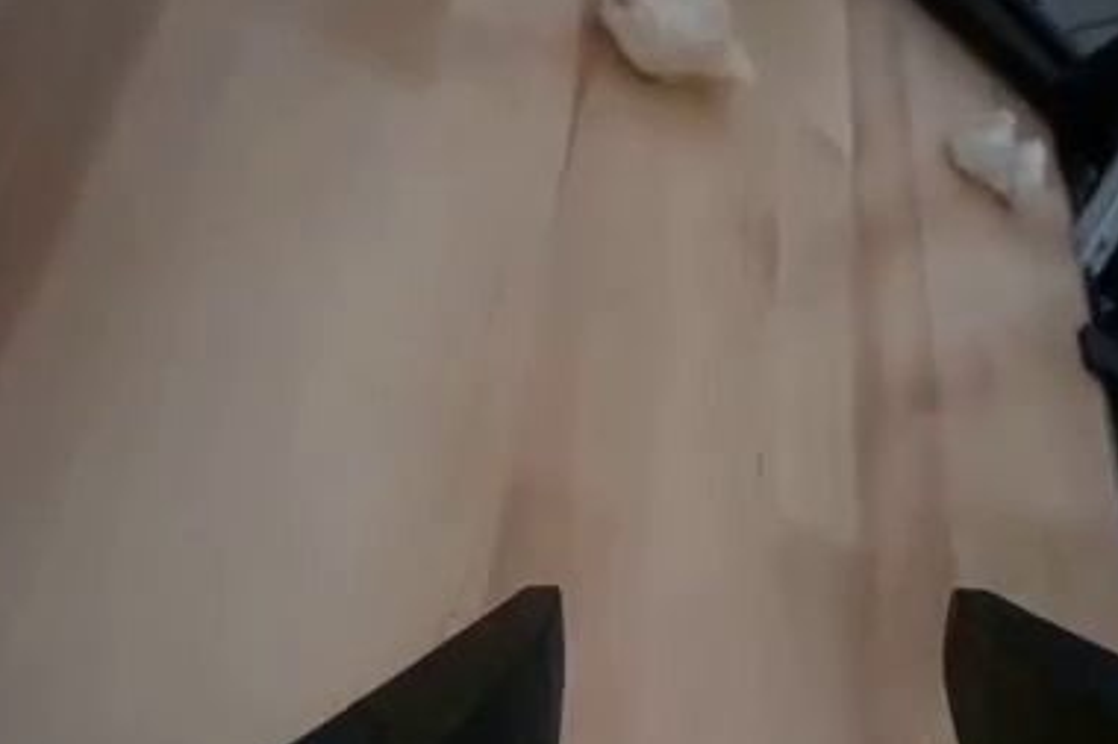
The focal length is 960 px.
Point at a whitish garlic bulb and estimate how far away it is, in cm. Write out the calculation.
Pixel: (666, 13)
Edges: (598, 12), (730, 17)
Size in pixels = √((730 - 598)² + (17 - 12)²) = 132 px
Physical size ≈ 4.6 cm
Depth = focal length × physical size / size in pixels = 960 × 4.6 / 132 = 33.5 cm
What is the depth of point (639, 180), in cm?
32.0
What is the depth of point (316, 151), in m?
0.240
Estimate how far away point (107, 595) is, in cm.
17.7
